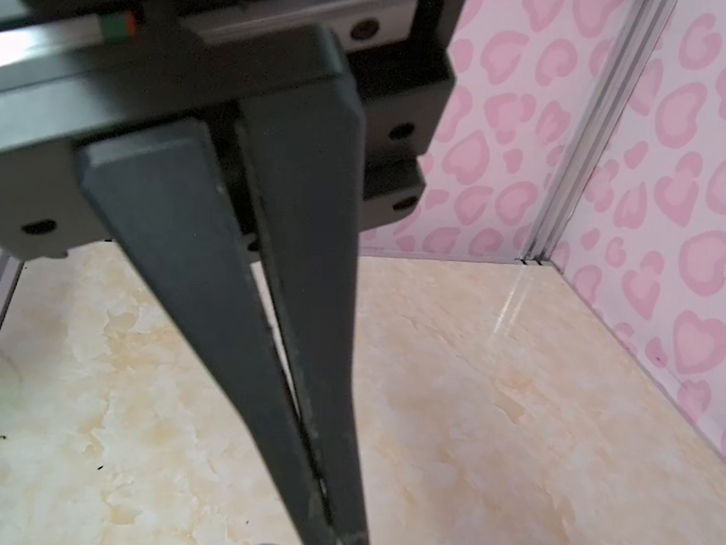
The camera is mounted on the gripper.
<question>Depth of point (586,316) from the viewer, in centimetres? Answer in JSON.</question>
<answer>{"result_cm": 71.9}</answer>
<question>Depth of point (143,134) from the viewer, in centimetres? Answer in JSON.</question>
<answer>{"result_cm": 8.2}</answer>
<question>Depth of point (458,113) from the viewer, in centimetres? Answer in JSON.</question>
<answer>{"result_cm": 73.9}</answer>
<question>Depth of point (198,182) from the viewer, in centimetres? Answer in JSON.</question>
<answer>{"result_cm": 8.3}</answer>
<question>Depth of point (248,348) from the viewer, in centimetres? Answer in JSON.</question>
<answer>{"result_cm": 8.5}</answer>
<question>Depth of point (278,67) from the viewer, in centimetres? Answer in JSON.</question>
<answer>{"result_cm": 8.9}</answer>
